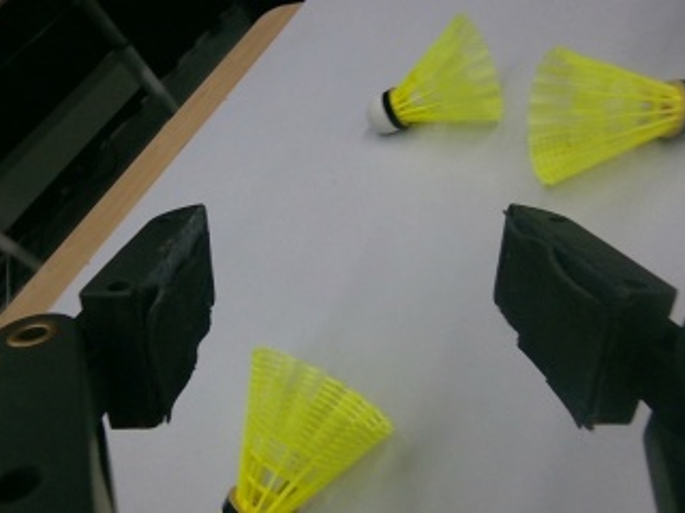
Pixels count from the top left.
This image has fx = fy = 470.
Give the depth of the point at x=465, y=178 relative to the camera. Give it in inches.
11 in
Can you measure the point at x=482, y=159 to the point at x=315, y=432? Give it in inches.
7 in
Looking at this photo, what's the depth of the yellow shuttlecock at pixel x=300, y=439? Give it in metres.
0.18 m
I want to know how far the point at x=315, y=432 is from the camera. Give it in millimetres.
181 mm
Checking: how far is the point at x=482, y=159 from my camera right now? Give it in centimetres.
28 cm
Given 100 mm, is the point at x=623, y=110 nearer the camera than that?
no
